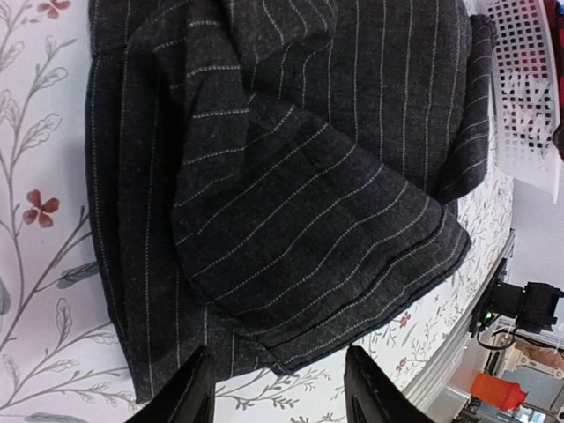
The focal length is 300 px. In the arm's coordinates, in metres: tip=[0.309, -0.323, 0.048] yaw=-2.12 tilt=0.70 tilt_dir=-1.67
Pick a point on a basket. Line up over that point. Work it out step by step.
Basket: at (525, 81)
Going straight down, the gripper lands at: (255, 339)
Offset right in the image ≈ 0.401 m
Offset up in the image ≈ 0.187 m
Image right, in the arm's axes = (cos(yaw), sin(yaw)) = (cos(-2.12), sin(-2.12)) = (-0.522, -0.853)
Image up, in the arm's axes = (-sin(yaw), cos(yaw)) = (0.853, -0.522)
Move = offset right × image right + offset up × image up = 0.401 × (-0.522, -0.853) + 0.187 × (0.853, -0.522) = (-0.050, -0.440) m
Target = tip + move = (0.309, -0.323) + (-0.050, -0.440) = (0.259, -0.763) m
Length of the move = √((-0.050)² + (-0.440)²) = 0.443 m
Already lined up (within 0.02 m)? 0.443 ≥ 0.02, so no
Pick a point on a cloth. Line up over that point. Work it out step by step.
Cloth: at (283, 147)
Going straight down, the gripper lands at: (255, 339)
Offset right in the image ≈ 0.007 m
Offset up in the image ≈ 0.070 m
Image right, in the arm's axes = (cos(yaw), sin(yaw)) = (cos(-2.12), sin(-2.12)) = (-0.522, -0.853)
Image up, in the arm's axes = (-sin(yaw), cos(yaw)) = (0.853, -0.522)
Move = offset right × image right + offset up × image up = 0.007 × (-0.522, -0.853) + 0.070 × (0.853, -0.522) = (0.056, -0.043) m
Target = tip + move = (0.309, -0.323) + (0.056, -0.043) = (0.365, -0.366) m
Length of the move = √(0.056² + (-0.043)²) = 0.071 m
Already lined up (within 0.02 m)? 0.071 ≥ 0.02, so no
